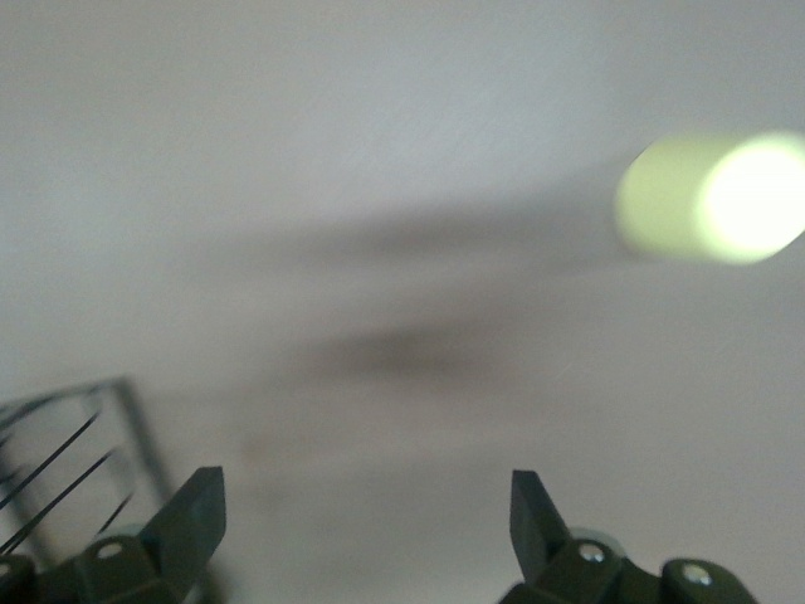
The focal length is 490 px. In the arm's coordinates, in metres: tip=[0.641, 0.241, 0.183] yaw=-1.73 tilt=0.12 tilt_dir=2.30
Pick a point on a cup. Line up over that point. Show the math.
Cup: pixel (710, 198)
Where the gripper would land: (406, 334)
Gap right in the image ≈ 0.153 m
Gap up in the image ≈ 0.091 m
Image right, in the arm's axes = (cos(yaw), sin(yaw)) = (cos(-1.73), sin(-1.73)) = (-0.159, -0.987)
Image up, in the arm's axes = (-sin(yaw), cos(yaw)) = (0.987, -0.159)
Move = gap right × image right + gap up × image up = 0.153 × (-0.159, -0.987) + 0.091 × (0.987, -0.159) = (0.065, -0.165) m
Goal = tip + move = (0.641, 0.241) + (0.065, -0.165) = (0.706, 0.076) m
Length of the move = √(0.065² + (-0.165)²) = 0.177 m
Lined up to begin with (within 0.02 m)? 0.177 ≥ 0.02, so no
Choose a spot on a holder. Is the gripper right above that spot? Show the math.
Holder: pixel (63, 467)
Where the gripper would land: (406, 334)
Gap right in the image ≈ -0.278 m
Gap up in the image ≈ -0.111 m
Image right, in the arm's axes = (cos(yaw), sin(yaw)) = (cos(-1.73), sin(-1.73)) = (-0.159, -0.987)
Image up, in the arm's axes = (-sin(yaw), cos(yaw)) = (0.987, -0.159)
Move = gap right × image right + gap up × image up = -0.278 × (-0.159, -0.987) + (-0.111) × (0.987, -0.159) = (-0.065, 0.292) m
Goal = tip + move = (0.641, 0.241) + (-0.065, 0.292) = (0.576, 0.533) m
Length of the move = √((-0.065)² + 0.292²) = 0.299 m
Lined up (within 0.02 m)? 0.299 ≥ 0.02, so no
